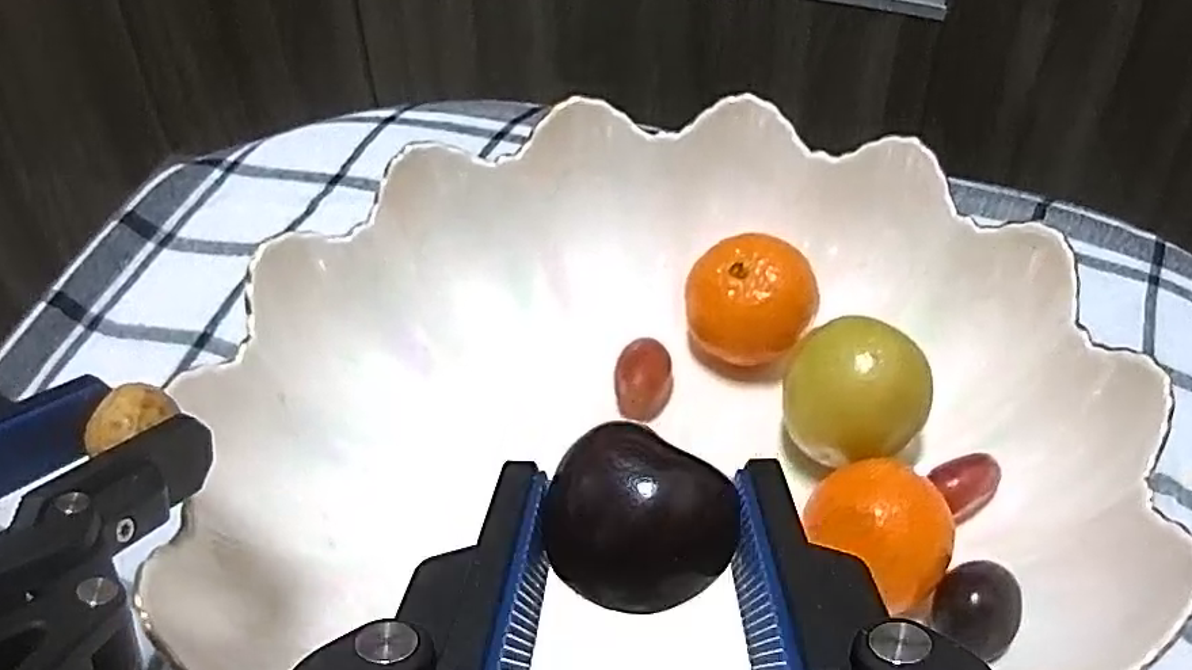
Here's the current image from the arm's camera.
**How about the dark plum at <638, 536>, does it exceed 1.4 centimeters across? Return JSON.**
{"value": true}

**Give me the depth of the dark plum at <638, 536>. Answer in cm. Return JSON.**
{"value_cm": 10.4}

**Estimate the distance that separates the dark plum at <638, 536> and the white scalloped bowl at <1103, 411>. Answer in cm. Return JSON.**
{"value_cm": 18.2}

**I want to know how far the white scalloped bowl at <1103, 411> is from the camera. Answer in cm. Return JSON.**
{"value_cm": 22.1}

